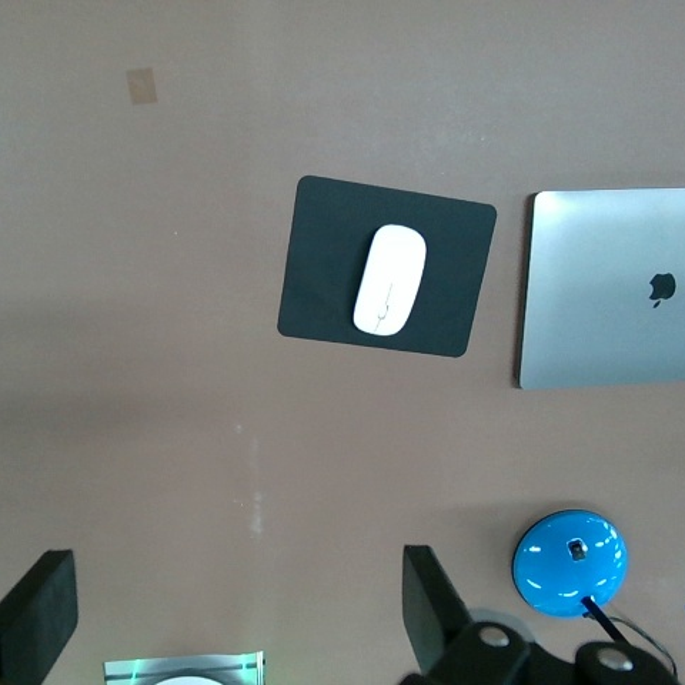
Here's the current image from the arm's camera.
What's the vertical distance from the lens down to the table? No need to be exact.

56 centimeters

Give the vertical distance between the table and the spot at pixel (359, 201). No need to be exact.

0 centimeters

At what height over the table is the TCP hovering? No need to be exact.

42 centimeters

